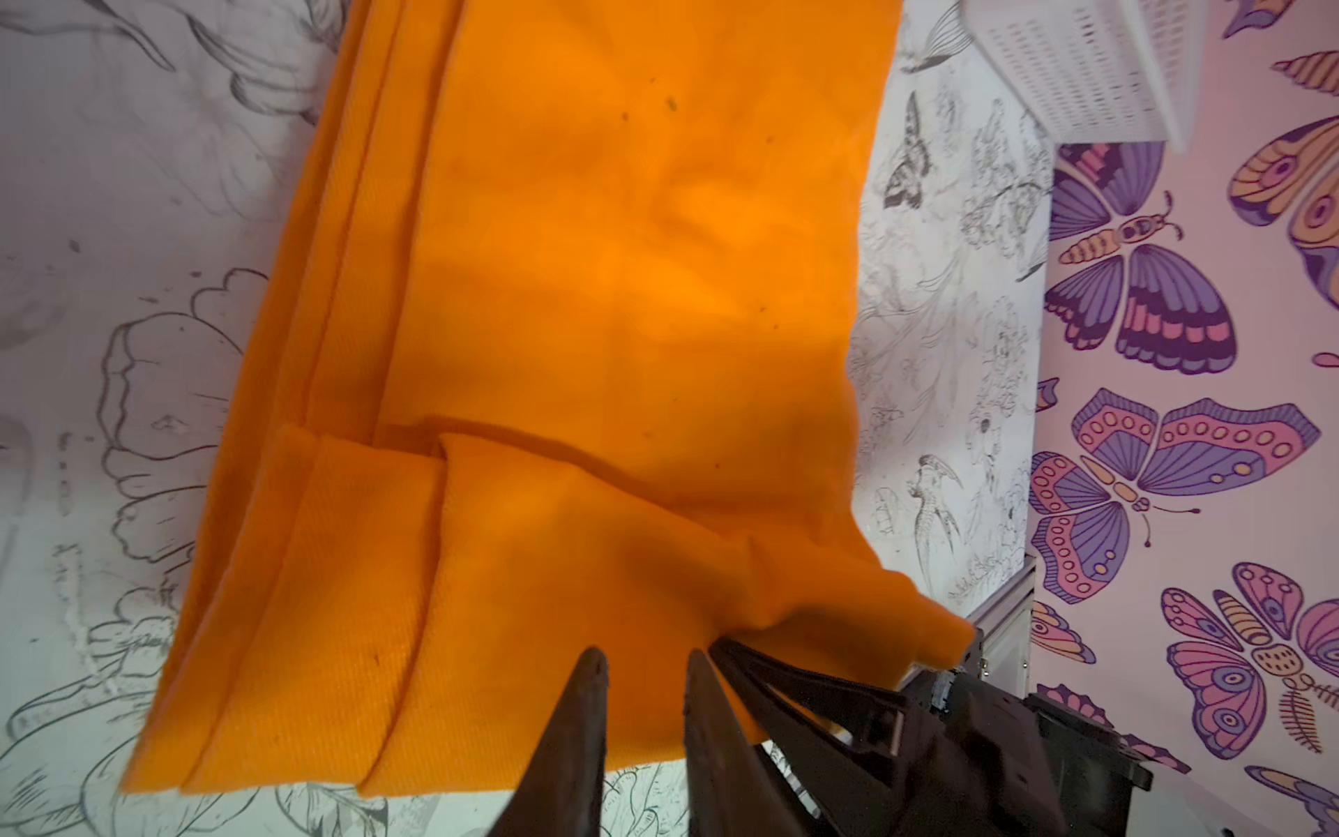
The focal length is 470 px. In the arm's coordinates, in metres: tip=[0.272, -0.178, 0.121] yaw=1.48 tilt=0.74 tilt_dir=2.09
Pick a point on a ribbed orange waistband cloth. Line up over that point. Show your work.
Ribbed orange waistband cloth: at (537, 455)
Spot straight below the gripper: (515, 564)
Offset right in the image ≈ 0.010 m
Offset up in the image ≈ 0.032 m
Image right, in the arm's axes = (cos(yaw), sin(yaw)) = (cos(1.48), sin(1.48)) = (0.091, 0.996)
Image up, in the arm's axes = (-sin(yaw), cos(yaw)) = (-0.996, 0.091)
Move = offset right * image right + offset up * image up = 0.010 * (0.091, 0.996) + 0.032 * (-0.996, 0.091) = (-0.031, 0.013) m
Goal = tip + move = (0.272, -0.178) + (-0.031, 0.013) = (0.241, -0.165) m
Length of the move = sqrt((-0.031)^2 + 0.013^2) = 0.034 m
Lined up already (within 0.02 m)? 0.034 >= 0.02, so no
